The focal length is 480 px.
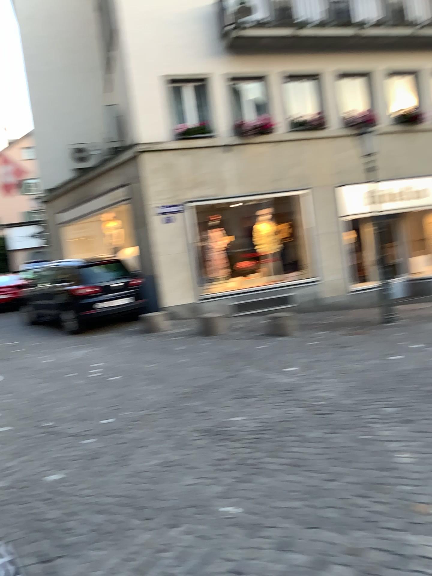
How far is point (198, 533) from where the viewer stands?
8.37 ft

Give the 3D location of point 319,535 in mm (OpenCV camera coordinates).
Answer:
(530, 1286, 2422)

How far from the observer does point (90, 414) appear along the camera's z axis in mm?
4770

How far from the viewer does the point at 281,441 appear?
370cm

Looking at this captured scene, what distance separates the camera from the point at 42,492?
10.6 feet

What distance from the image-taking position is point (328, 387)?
499cm

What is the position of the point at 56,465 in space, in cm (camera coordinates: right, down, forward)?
(-121, 141, 365)

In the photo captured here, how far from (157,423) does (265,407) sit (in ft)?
3.36

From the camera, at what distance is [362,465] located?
3168 mm

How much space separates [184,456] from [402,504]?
1562mm

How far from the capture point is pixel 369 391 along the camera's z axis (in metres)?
4.71

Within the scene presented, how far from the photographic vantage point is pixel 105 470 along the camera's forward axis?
136 inches

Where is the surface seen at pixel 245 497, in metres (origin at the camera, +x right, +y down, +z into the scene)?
(0.18, 1.30, 2.88)

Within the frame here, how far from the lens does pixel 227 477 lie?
317cm
